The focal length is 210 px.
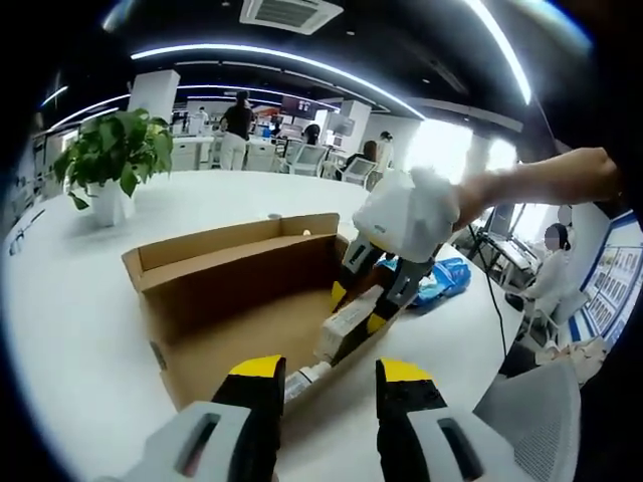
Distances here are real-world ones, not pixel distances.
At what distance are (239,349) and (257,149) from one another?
9.725 ft

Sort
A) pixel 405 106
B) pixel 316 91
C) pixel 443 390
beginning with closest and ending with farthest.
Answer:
1. pixel 443 390
2. pixel 405 106
3. pixel 316 91

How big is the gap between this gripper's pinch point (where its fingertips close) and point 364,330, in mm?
127

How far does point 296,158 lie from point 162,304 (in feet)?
8.45

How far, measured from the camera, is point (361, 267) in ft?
0.81

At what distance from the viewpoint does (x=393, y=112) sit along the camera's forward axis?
177.23 inches

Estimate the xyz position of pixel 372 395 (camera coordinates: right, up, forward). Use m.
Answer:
(0.049, -0.160, 0.215)

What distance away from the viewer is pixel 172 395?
0.14 metres

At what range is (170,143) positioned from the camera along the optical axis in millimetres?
370

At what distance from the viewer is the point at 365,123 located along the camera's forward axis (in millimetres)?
4891

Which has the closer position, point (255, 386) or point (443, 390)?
point (255, 386)

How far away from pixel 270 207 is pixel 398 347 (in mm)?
513

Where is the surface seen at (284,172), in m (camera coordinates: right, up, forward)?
(-0.612, 1.182, 2.572)

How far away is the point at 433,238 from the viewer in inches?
5.90

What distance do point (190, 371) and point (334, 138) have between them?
12.572 ft

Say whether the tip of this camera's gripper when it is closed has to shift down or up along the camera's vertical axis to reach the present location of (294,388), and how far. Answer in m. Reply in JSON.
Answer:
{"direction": "down", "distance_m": 0.070}

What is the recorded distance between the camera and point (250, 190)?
2.285 feet

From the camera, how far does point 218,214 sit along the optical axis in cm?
48.7

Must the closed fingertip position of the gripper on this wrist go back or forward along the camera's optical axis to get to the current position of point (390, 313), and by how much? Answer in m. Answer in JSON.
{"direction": "forward", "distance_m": 0.102}

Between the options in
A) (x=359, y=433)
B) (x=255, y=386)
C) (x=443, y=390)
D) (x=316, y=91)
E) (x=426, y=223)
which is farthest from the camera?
(x=316, y=91)

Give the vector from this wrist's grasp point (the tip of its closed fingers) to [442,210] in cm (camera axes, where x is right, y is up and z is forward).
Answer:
(8.2, 8.7, 0.9)

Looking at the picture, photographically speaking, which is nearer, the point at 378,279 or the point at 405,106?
the point at 378,279

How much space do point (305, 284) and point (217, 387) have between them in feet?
0.69

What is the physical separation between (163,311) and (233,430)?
0.630 ft

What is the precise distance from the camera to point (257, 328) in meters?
0.25

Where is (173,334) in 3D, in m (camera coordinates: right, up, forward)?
(-0.185, -0.086, 0.186)

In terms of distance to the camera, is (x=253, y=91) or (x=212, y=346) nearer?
(x=212, y=346)
